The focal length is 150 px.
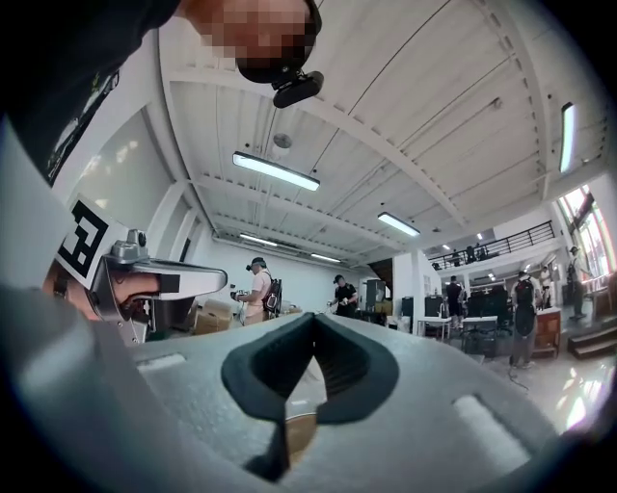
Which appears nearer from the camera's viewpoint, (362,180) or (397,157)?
(397,157)

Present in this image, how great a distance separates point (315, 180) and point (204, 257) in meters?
4.605

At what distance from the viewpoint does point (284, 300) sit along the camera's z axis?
4823 millimetres

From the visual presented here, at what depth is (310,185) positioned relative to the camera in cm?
198.1

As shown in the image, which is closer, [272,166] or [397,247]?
[272,166]

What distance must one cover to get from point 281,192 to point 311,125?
1479 mm

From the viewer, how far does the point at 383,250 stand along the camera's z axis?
4.822 meters

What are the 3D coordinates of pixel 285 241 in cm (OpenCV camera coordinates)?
(-86.3, -2.7, 477.4)

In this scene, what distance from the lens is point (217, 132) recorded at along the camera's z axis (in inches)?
59.95

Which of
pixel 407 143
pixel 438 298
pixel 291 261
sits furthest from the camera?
pixel 291 261

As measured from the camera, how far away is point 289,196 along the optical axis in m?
2.854

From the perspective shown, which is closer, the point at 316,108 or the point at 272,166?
the point at 316,108

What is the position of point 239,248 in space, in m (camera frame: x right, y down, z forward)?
(-2.763, 0.265, 5.213)

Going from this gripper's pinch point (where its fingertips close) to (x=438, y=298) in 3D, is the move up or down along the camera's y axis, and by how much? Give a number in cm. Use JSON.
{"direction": "down", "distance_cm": 140.6}

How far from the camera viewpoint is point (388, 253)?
4.629 meters

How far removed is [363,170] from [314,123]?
985 mm

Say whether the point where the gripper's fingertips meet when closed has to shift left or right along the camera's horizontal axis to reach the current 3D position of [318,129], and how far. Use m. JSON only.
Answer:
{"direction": "right", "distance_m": 0.088}

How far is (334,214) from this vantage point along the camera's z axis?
10.644 ft

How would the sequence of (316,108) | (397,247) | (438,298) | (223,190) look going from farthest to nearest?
(397,247) → (438,298) → (223,190) → (316,108)

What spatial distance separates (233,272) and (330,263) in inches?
148.51

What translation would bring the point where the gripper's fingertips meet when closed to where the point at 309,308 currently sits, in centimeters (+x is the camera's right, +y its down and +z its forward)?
(-6.6, 260.9, 537.5)

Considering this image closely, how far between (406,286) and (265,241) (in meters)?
5.001

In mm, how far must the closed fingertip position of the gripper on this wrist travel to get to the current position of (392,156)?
2006

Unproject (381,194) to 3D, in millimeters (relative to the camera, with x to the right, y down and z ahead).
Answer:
(1236, -856, 2372)

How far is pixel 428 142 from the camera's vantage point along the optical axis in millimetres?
1284

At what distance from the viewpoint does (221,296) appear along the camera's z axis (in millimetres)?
4495

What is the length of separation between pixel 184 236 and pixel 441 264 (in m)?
10.770
